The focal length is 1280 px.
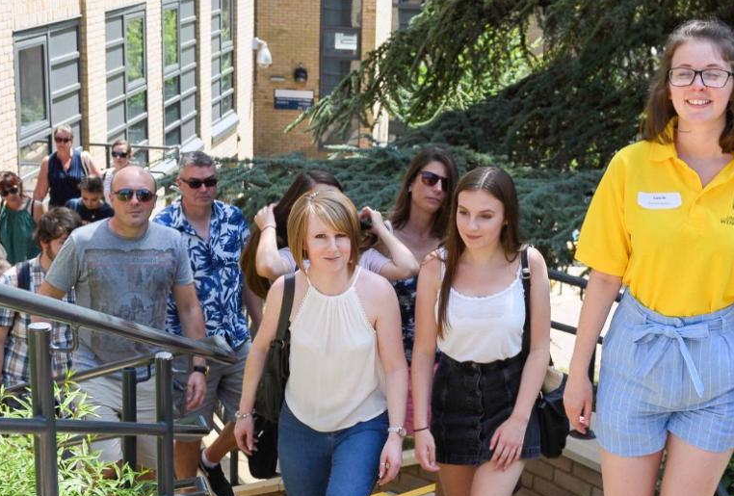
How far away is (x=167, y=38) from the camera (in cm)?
2170

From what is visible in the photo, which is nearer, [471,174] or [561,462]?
[471,174]

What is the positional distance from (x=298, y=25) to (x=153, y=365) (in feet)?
92.6

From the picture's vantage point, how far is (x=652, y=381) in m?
3.34

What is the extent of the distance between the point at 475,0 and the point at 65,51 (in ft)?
27.0

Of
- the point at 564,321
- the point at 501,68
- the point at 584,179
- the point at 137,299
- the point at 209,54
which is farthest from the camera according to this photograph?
the point at 209,54

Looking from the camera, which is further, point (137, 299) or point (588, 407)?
point (137, 299)

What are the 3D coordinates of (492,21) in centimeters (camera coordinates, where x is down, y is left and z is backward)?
(-178, -99, -1004)

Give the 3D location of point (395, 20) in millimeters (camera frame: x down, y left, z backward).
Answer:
(-6975, -905, -39487)

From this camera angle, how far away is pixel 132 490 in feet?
16.1

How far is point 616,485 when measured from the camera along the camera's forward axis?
3.51 metres

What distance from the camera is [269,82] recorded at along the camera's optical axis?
32777mm

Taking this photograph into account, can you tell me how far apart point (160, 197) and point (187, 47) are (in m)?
11.1

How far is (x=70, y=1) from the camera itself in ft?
54.4

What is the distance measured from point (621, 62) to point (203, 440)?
4112mm

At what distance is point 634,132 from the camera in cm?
874

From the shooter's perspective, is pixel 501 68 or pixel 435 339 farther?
pixel 501 68

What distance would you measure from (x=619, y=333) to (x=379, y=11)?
30167mm

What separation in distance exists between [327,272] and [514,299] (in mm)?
624

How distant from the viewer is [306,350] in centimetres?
423

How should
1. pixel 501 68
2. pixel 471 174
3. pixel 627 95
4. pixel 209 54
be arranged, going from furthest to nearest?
pixel 209 54
pixel 501 68
pixel 627 95
pixel 471 174

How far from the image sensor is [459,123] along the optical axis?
9.65m

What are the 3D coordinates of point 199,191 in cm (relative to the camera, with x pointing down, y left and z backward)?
(-26, 77, -602)
